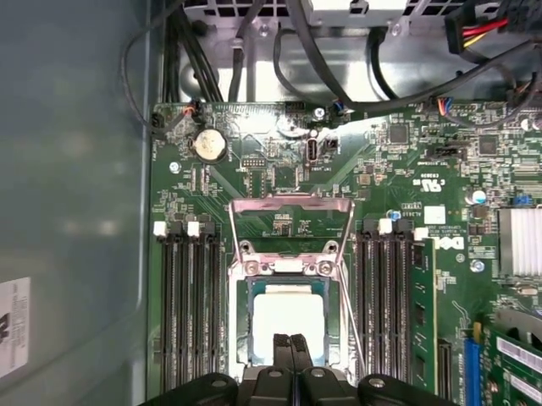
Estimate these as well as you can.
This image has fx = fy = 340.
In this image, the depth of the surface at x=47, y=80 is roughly 0.121 meters.
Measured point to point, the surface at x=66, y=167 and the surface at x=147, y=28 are 0.113 meters apart.
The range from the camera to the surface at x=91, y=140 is 0.154 meters.
